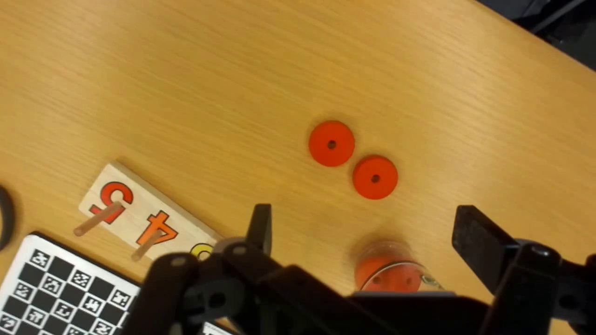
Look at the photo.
measured depth of the spot at pixel (53, 278) ... 315 millimeters
range to the spot at pixel (138, 85) ... 269 millimeters
depth to the spot at pixel (301, 249) ... 310 millimeters
the spot at pixel (123, 47) distance to camera ... 261 millimeters
sensor-to-spot at pixel (464, 273) distance ... 312 millimeters
depth to the spot at pixel (109, 221) ... 295 millimeters
the spot at pixel (141, 58) depth (from camera) ... 263 millimeters
